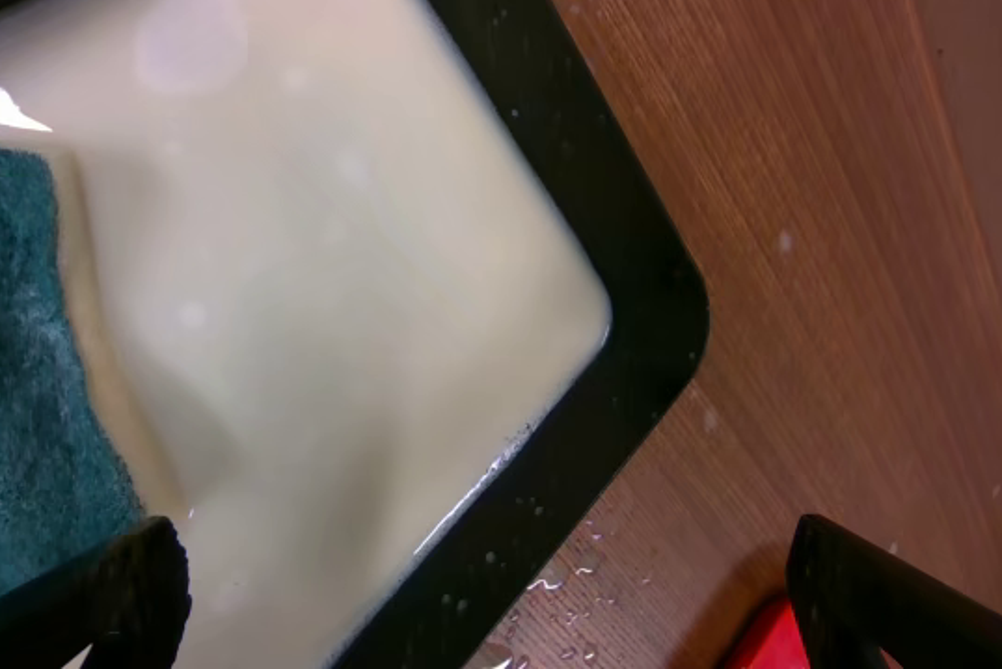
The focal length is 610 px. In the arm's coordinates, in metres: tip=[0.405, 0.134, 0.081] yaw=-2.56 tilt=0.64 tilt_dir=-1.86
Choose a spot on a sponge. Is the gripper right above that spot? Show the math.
Sponge: at (12, 491)
Going straight down, the gripper lands at: (331, 435)
Gap right in the picture ~ -0.070 m
Gap up in the picture ~ -0.002 m
Picture right, in the arm's axes = (cos(yaw), sin(yaw)) = (cos(-2.56), sin(-2.56)) = (-0.836, -0.549)
Picture up, in the arm's axes = (-sin(yaw), cos(yaw)) = (0.549, -0.836)
Move = gap right * picture right + gap up * picture up = -0.070 * (-0.836, -0.549) + (-0.002) * (0.549, -0.836) = (0.057, 0.040) m
Goal = tip + move = (0.405, 0.134) + (0.057, 0.040) = (0.462, 0.174) m
Length of the move = sqrt(0.057**2 + 0.040**2) = 0.070 m
Lined up (within 0.02 m)? 0.070 >= 0.02, so no
